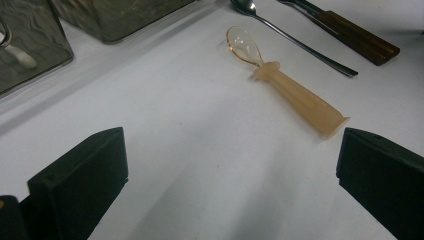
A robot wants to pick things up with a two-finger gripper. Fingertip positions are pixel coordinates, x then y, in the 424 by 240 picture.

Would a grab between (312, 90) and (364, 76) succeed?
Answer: No

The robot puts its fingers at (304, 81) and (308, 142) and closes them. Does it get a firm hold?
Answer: No

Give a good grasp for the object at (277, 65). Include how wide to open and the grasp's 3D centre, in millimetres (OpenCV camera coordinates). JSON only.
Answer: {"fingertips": [[263, 109], [326, 89]], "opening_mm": 66, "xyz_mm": [69, -17, 176]}

